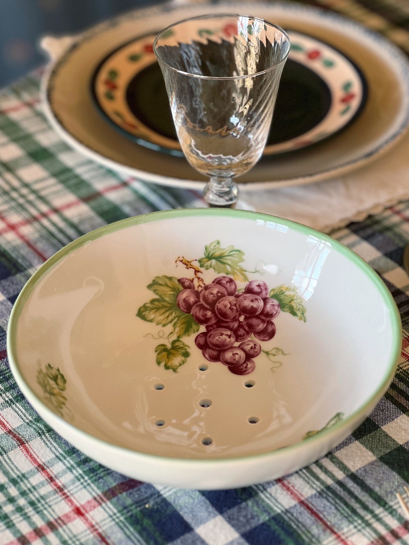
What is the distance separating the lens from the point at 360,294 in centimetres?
47

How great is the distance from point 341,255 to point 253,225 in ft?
0.25

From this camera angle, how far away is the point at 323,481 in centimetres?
43

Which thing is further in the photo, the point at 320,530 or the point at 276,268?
the point at 276,268

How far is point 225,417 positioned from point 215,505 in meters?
0.06

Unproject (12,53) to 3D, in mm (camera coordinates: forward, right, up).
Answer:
(1898, -580, 665)

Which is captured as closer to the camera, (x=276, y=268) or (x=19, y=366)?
(x=19, y=366)

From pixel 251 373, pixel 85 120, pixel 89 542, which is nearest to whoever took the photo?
pixel 89 542

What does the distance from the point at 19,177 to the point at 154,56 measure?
0.25 meters

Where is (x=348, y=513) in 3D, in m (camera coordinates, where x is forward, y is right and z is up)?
(0.41, 0.09, -0.16)

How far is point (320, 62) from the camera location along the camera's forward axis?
2.64ft

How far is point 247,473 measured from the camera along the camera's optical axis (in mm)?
351

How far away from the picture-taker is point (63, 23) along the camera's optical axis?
6.15ft

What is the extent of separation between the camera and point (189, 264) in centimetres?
52

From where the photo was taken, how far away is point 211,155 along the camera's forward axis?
0.54 meters

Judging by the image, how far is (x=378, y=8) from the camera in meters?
1.02

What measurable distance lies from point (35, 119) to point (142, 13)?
0.24m

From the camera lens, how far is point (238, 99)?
525 millimetres

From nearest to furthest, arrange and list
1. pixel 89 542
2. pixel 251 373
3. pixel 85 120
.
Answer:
pixel 89 542 → pixel 251 373 → pixel 85 120

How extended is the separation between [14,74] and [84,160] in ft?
4.59

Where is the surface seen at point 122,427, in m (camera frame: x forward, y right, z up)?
(0.42, -0.06, -0.10)

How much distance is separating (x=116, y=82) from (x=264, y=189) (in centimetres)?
26

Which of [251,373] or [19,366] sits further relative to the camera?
[251,373]
